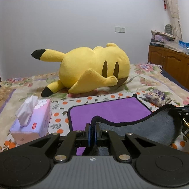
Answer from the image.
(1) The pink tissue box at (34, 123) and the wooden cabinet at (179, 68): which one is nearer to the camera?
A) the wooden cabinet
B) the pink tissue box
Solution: B)
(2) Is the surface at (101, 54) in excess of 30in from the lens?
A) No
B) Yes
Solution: A)
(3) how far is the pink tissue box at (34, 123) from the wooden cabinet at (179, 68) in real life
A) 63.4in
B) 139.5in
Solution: A)
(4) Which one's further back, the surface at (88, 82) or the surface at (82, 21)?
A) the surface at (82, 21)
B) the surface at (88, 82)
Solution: A)
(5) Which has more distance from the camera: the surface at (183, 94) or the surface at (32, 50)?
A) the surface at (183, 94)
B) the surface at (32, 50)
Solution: B)
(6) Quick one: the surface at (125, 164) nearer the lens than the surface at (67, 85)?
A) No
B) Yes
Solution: B)
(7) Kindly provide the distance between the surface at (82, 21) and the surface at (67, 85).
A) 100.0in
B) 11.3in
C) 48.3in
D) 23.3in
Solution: C)
